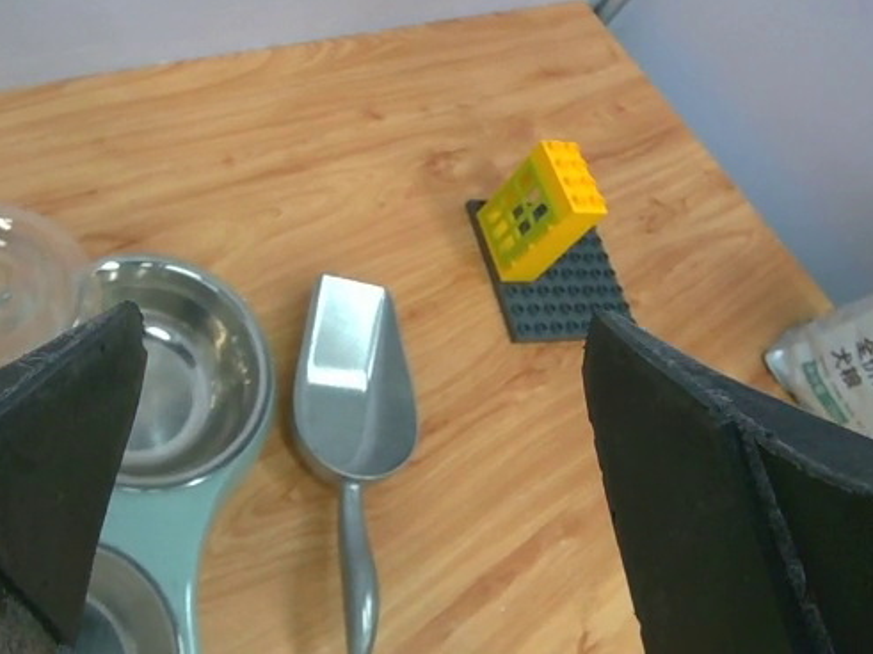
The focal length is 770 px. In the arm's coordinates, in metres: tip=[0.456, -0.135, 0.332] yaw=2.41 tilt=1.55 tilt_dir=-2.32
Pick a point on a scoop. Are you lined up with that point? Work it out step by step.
Scoop: pixel (351, 400)
Going straight down, the gripper lands at: (140, 605)
Error right in the image ≈ 0.114 m
Error up in the image ≈ 0.137 m
Image right, in the arm's axes = (cos(yaw), sin(yaw)) = (cos(2.41), sin(2.41)) = (-0.744, 0.668)
Image up, in the arm's axes = (-sin(yaw), cos(yaw)) = (-0.668, -0.744)
Move = error right × image right + error up × image up = 0.114 × (-0.744, 0.668) + 0.137 × (-0.668, -0.744) = (-0.176, -0.026) m
New position = tip + move = (0.456, -0.135) + (-0.176, -0.026) = (0.280, -0.161) m
Distance to move = √((-0.176)² + (-0.026)²) = 0.178 m
Lined up (within 0.02 m)? 0.178 ≥ 0.02, so no
